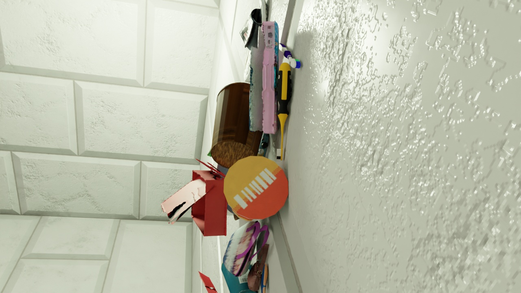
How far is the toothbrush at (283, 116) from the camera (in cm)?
75.4
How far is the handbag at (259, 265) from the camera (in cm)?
84.5
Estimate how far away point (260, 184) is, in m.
0.71
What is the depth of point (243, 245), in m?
0.82
